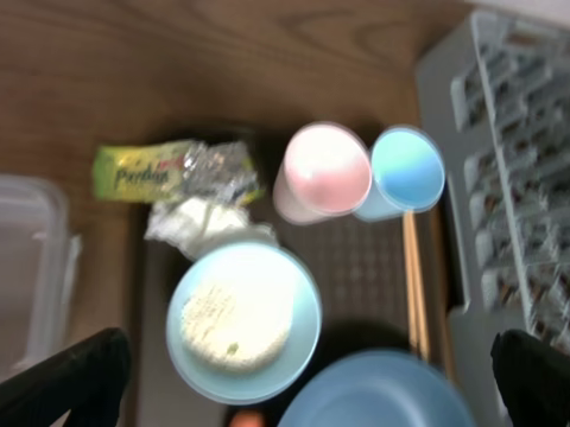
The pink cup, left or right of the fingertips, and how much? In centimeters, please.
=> Right by 0.6 centimeters.
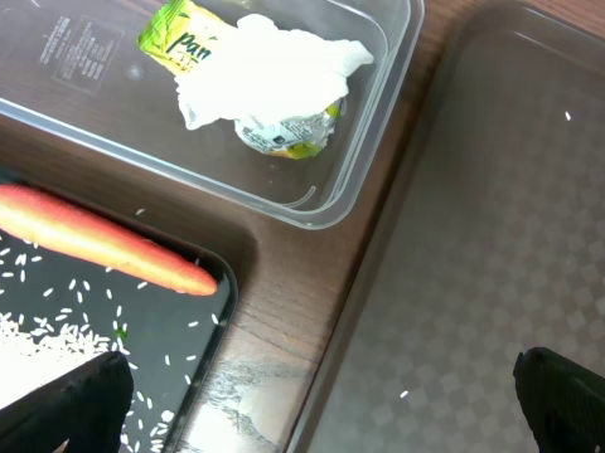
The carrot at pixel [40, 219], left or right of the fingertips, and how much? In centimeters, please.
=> Left by 16.1 centimeters.
